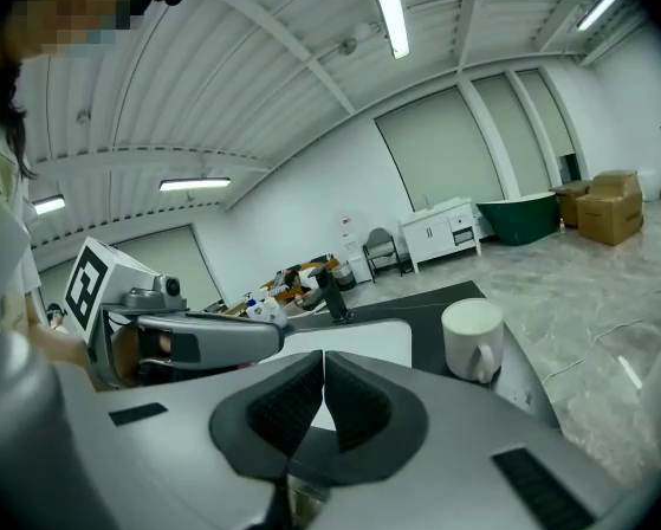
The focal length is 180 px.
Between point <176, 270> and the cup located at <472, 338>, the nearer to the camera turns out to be the cup located at <472, 338>.
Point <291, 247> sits 4.11 m from the camera.
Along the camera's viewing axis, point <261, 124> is 2.25 m out.
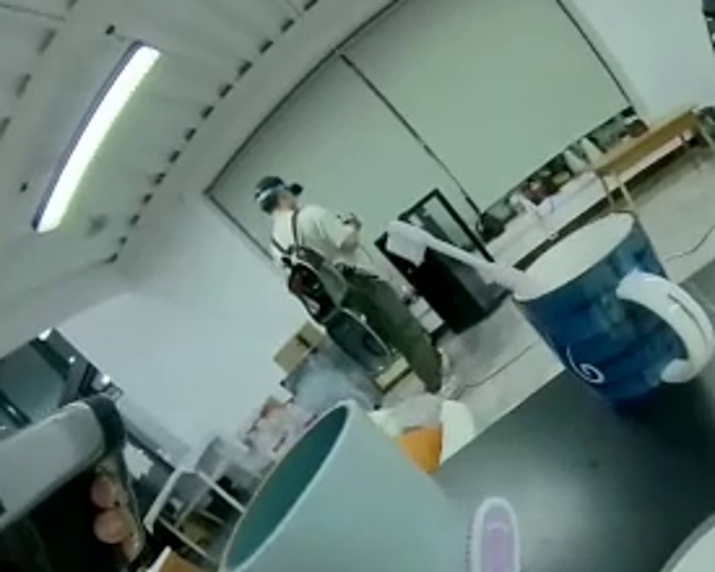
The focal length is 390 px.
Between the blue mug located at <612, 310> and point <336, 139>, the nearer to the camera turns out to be the blue mug located at <612, 310>.
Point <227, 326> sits 4.44 m from the camera.
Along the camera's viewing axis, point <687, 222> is 1.95 m out.
